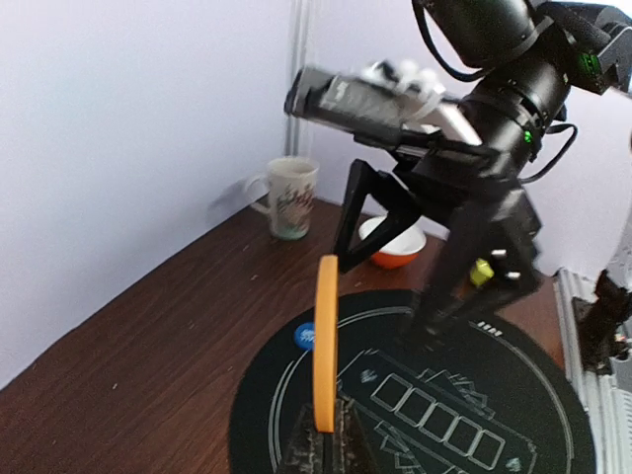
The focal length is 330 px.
quick q: the point at <184, 39> under 0.8 meters from the cam?
Answer: yes
Which is closer to the camera if you compare the point at <361, 137> and the point at <609, 246>?
Answer: point at <361, 137>
Taking 0.14 meters as the threshold, is the point at <92, 57> beyond it from the camera?
Answer: yes
How far apart are the point at <235, 106> and the point at <609, 246> in real space, point to point? (in meters) A rough figure will do. Number only.
Answer: 0.89
Which is closer: the point at <495, 301>, the point at <350, 57>?
Answer: point at <495, 301>
